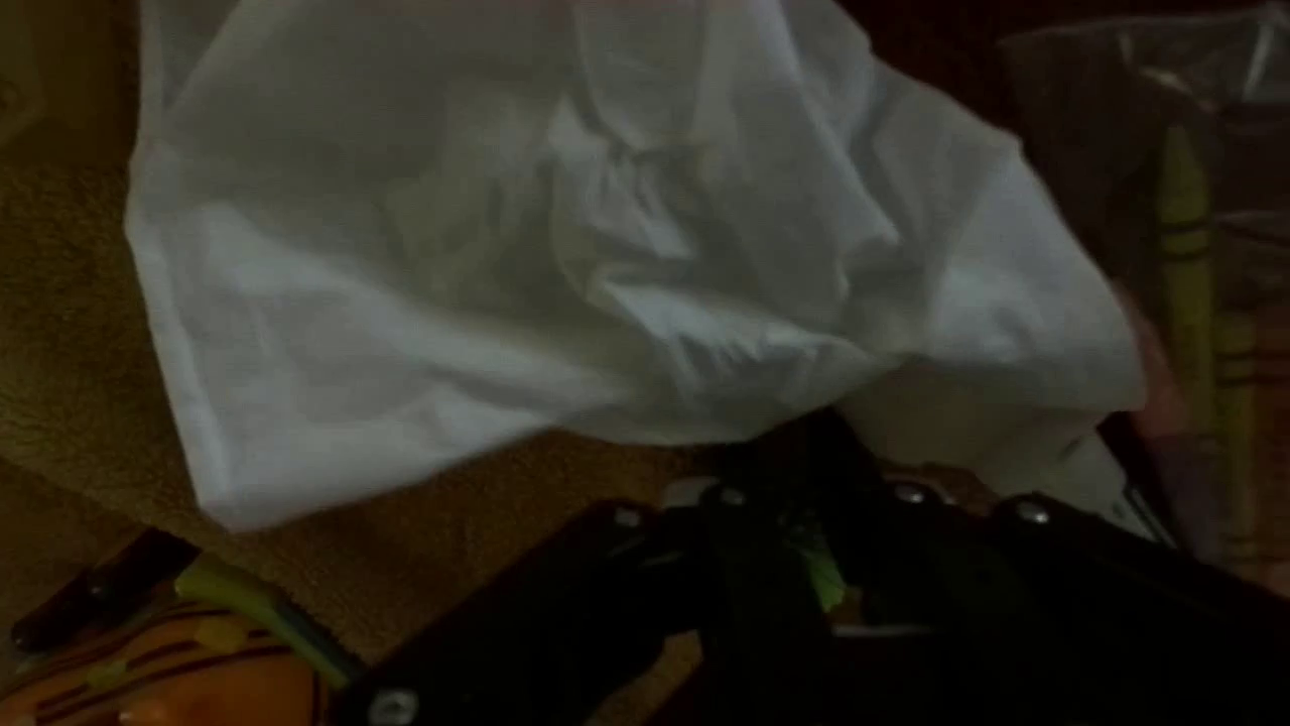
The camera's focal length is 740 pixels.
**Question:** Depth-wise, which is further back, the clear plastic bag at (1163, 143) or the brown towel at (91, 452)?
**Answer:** the brown towel

